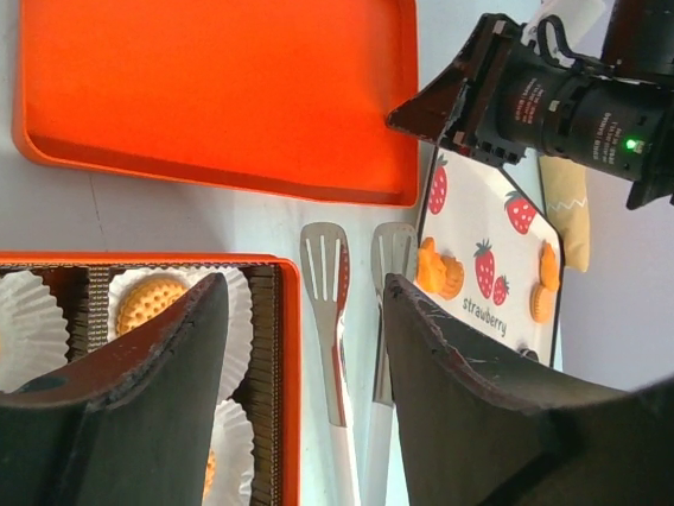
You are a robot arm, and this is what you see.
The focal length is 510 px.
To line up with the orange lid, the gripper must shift left.
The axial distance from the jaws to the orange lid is 20 centimetres.
